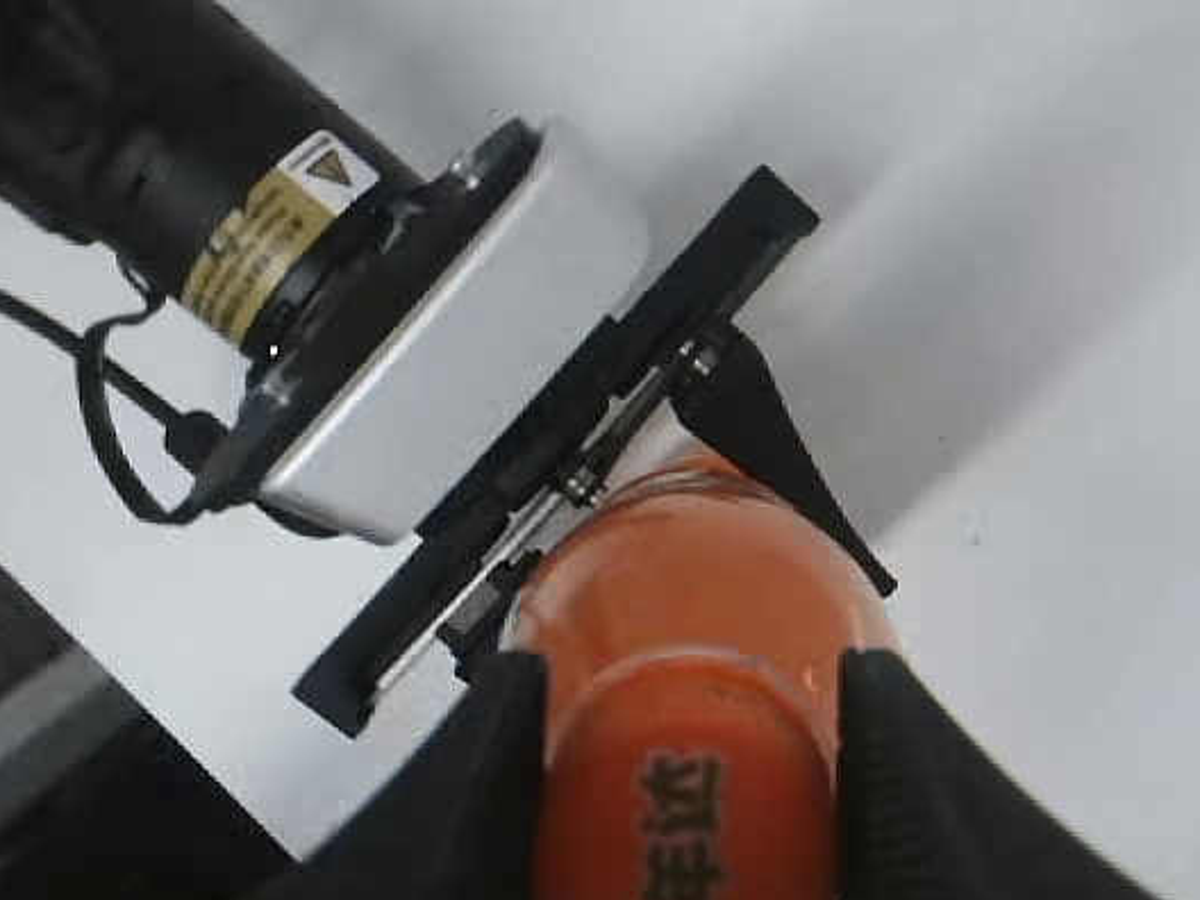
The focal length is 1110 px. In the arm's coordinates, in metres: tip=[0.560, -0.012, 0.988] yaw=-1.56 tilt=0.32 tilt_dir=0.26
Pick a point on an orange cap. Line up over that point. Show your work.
Orange cap: at (685, 846)
Where the gripper would land: (696, 739)
Gap right in the picture ≈ 0.000 m
Gap up in the picture ≈ -0.004 m
Picture right, in the arm's axes = (cos(yaw), sin(yaw)) = (cos(-1.56), sin(-1.56)) = (0.011, -1.000)
Picture up, in the arm's axes = (-sin(yaw), cos(yaw)) = (1.000, 0.011)
Move = gap right · picture right + gap up · picture up = 0.000 · (0.011, -1.000) + (-0.004) · (1.000, 0.011) = (-0.004, 0.000) m
New position = tip + move = (0.560, -0.012) + (-0.004, 0.000) = (0.556, -0.012) m
Distance to move = √((-0.004)² + 0.000²) = 0.004 m
Lined up before moving (within 0.02 m)? 0.004 < 0.02, so yes
